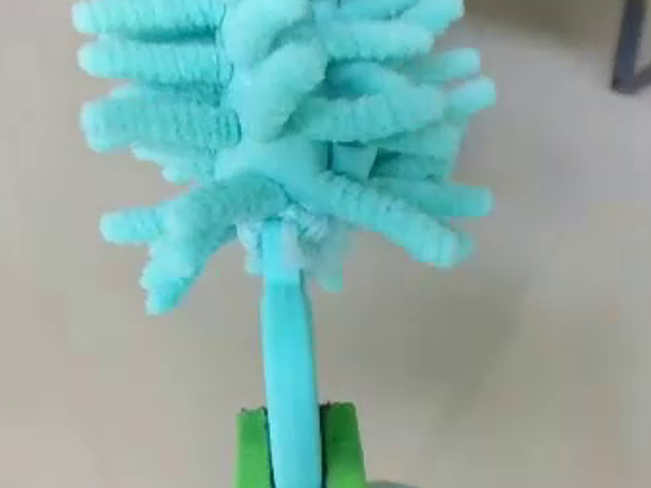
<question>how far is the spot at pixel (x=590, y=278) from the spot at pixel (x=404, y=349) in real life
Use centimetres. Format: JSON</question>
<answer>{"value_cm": 10.4}</answer>
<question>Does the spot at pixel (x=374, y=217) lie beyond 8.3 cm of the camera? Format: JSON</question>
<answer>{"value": true}</answer>
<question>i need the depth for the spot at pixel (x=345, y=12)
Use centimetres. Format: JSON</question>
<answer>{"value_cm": 11.6}</answer>
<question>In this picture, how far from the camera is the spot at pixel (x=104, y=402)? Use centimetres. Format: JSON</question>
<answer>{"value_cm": 38.0}</answer>
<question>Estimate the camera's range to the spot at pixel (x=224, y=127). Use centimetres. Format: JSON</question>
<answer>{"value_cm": 11.8}</answer>
